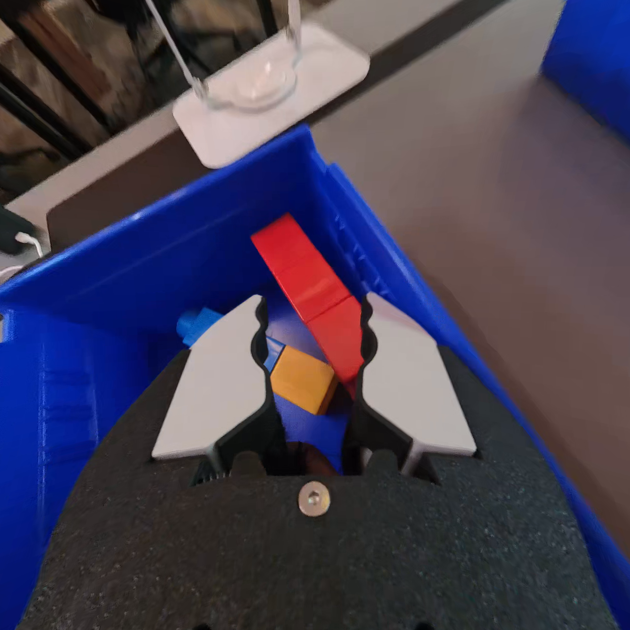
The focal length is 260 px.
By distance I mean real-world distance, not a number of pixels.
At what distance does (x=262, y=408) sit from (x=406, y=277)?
0.240ft

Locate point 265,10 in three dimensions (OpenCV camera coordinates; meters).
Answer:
(-0.259, -1.583, 1.375)

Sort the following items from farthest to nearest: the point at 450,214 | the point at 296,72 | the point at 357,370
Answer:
the point at 296,72, the point at 450,214, the point at 357,370

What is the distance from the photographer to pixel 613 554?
72 mm

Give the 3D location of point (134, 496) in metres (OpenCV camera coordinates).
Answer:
(-0.037, 0.037, 0.054)

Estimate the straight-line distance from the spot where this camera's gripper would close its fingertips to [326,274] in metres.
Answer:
0.018

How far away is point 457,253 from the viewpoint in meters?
0.209

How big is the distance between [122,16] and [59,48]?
32.12 inches

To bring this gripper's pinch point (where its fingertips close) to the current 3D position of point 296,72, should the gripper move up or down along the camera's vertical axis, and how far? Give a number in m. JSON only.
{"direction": "up", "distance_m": 0.288}

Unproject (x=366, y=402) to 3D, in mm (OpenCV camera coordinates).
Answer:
(14, 24, 72)

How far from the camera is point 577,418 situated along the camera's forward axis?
15.9 cm

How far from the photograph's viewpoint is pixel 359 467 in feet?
0.561

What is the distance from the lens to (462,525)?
0.046 meters

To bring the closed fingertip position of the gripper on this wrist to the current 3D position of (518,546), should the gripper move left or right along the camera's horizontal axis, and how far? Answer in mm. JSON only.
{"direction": "right", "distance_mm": 34}

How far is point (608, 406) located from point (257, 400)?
8.31 inches

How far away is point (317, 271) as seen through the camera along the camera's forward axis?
154mm

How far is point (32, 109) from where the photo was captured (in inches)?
48.41

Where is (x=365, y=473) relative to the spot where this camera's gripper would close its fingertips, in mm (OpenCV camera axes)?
(11, 44, -86)

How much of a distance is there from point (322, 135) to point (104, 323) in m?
0.274

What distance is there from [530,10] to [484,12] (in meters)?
0.044

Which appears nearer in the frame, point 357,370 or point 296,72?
point 357,370

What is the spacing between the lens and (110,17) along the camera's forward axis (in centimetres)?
121.2

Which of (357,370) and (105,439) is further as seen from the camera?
(357,370)

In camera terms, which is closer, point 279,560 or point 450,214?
point 279,560

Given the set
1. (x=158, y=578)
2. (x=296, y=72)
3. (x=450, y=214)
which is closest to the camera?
(x=158, y=578)

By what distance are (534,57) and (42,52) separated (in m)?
1.851

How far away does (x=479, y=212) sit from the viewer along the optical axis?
21.7 centimetres
